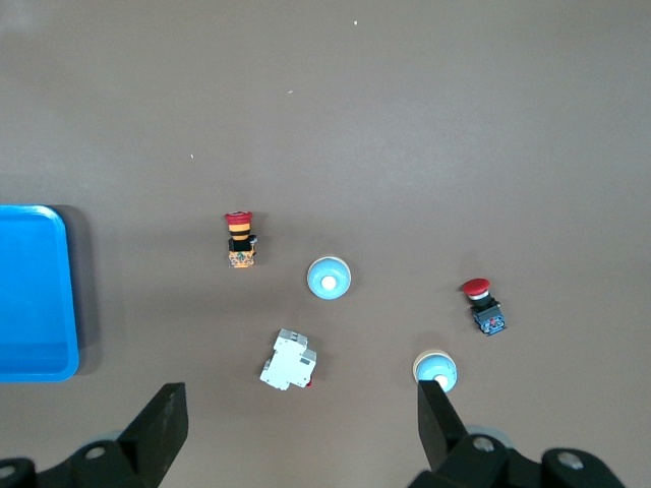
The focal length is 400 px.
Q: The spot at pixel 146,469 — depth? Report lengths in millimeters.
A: 117 mm.
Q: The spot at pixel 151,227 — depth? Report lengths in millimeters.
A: 578 mm.
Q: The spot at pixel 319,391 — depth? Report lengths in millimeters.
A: 617 mm.
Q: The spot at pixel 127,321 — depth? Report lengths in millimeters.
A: 600 mm.
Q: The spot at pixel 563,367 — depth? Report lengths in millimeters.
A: 605 mm.
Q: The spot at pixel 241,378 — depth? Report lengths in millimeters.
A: 613 mm.
